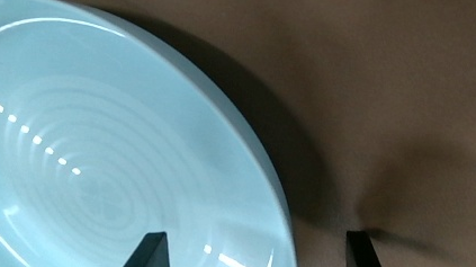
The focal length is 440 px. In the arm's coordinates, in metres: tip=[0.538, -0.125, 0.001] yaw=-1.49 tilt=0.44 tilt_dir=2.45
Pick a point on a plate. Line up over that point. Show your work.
Plate: pixel (75, 139)
Where the gripper would land: (259, 244)
Error right in the picture ≈ -0.079 m
Error up in the picture ≈ 0.031 m
Picture right, in the arm's axes = (cos(yaw), sin(yaw)) = (cos(-1.49), sin(-1.49)) = (0.081, -0.997)
Picture up, in the arm's axes = (-sin(yaw), cos(yaw)) = (0.997, 0.081)
Move = error right * picture right + error up * picture up = -0.079 * (0.081, -0.997) + 0.031 * (0.997, 0.081) = (0.025, 0.081) m
Goal = tip + move = (0.538, -0.125) + (0.025, 0.081) = (0.563, -0.044) m
Distance to move = sqrt(0.025^2 + 0.081^2) = 0.085 m
Lined up before the move (within 0.02 m)? 0.085 >= 0.02, so no
